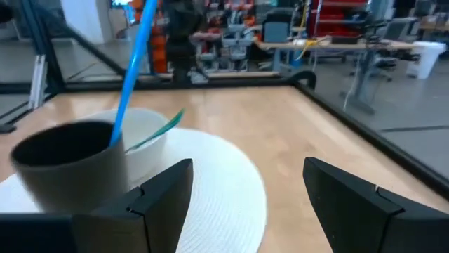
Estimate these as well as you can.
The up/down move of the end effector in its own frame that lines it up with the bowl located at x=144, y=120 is 64mm down.
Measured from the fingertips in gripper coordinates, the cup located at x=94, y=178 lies 113mm to the left, 43mm down and 54mm forward.
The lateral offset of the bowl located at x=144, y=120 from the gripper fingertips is 145mm to the left.
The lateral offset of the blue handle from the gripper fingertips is 68mm to the left.
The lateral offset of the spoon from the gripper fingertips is 87mm to the left.
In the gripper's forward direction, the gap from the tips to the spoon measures 199mm.
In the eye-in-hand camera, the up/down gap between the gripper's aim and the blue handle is 62mm up.
